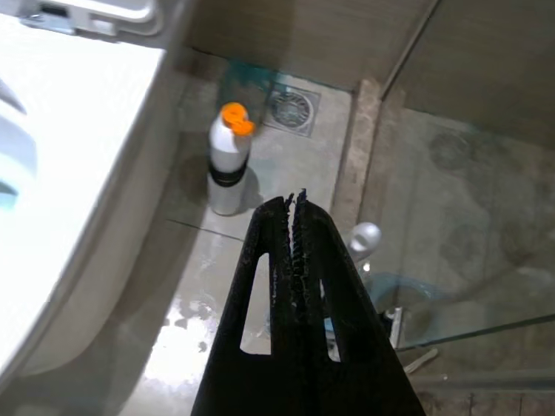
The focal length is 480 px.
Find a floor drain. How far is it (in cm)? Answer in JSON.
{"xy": [294, 102], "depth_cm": 94.3}
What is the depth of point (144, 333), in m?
0.787
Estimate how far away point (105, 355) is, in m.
0.772
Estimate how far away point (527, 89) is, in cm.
77.7
